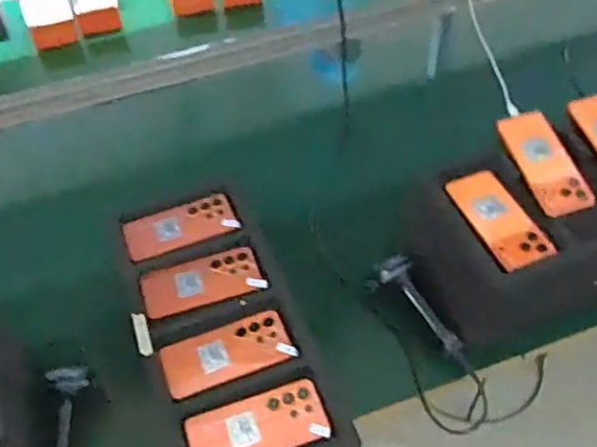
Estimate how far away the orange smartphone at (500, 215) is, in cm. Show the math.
Opposite edges: (464, 176), (532, 263)
Physical size across the line of sight ≈ 15.1 cm
Apparent size = sqrt((532 - 464)^2 + (263 - 176)^2) = 110 px
Focal length ≈ 610 px
Distance = focal length * physical size / apparent size = 610 * 15.1 / 110 = 83.7 cm
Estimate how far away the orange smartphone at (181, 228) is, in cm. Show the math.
Opposite edges: (124, 246), (233, 209)
Physical size across the line of sight ≈ 18.2 cm
Apparent size = sqrt((233 - 124)^2 + (246 - 209)^2) = 115 px
Distance = focal length * physical size / apparent size = 610 * 18.2 / 115 = 96.5 cm
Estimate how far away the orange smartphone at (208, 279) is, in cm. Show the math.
Opposite edges: (142, 299), (259, 267)
Physical size across the line of sight ≈ 17.8 cm
Apparent size = sqrt((259 - 142)^2 + (299 - 267)^2) = 121 px
Distance = focal length * physical size / apparent size = 610 * 17.8 / 121 = 89.7 cm
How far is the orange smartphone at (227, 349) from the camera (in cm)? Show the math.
Opposite edges: (164, 377), (287, 331)
Physical size across the line of sight ≈ 17.9 cm
Apparent size = sqrt((287 - 164)^2 + (377 - 331)^2) = 131 px
Distance = focal length * physical size / apparent size = 610 * 17.9 / 131 = 83.4 cm
